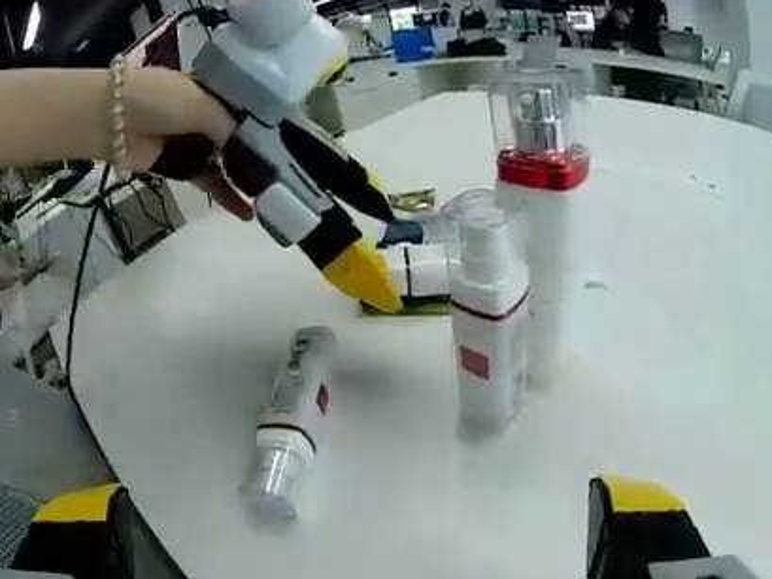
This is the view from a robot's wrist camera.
Q: What's the distance from my viewpoint to the small white bottle at (489,285)? Roughly is fine.
A: 6 inches.
Q: Does the white squeeze tube at (293,417) measure less than 2 inches from side to side?
A: Yes.
Q: please estimate depth for the white squeeze tube at (293,417)
Roughly is fine.
A: Close to 8 inches.
